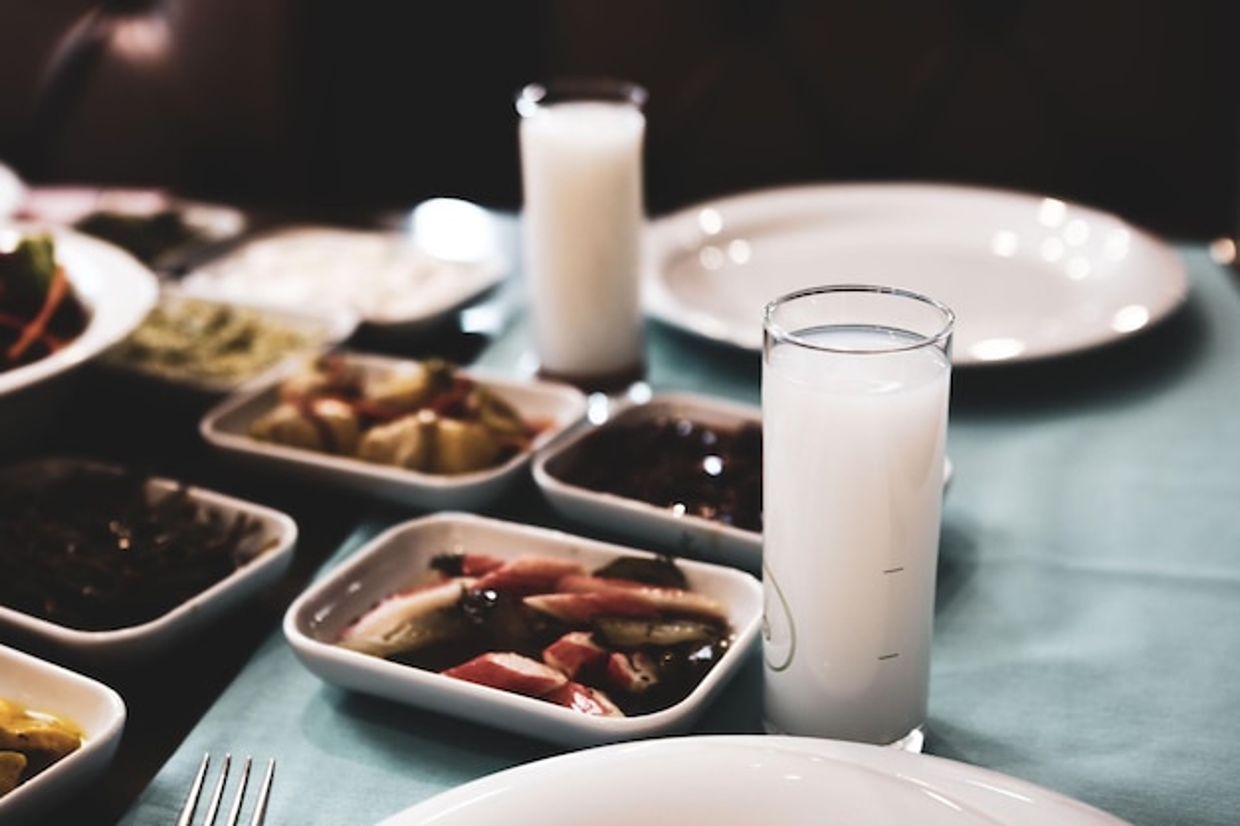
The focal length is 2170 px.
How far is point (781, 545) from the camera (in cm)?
64.8
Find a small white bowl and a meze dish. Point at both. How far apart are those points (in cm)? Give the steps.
Small white bowl: pixel (482, 700), depth ≈ 66.1 cm
Meze dish: pixel (529, 628), depth ≈ 70.1 cm
Offset across the image ≈ 2.2 cm
Depth offset = 70.1 − 66.1 = 4.0 cm
Total distance = √(offset across the image² + depth offset²) = √(2.2² + 4.0²) = 4.6 cm
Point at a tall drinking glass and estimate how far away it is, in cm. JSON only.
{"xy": [850, 508], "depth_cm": 63.4}
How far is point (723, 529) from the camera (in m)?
0.758
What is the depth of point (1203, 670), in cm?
70.6
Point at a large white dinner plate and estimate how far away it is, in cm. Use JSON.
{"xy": [926, 252], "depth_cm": 104.6}
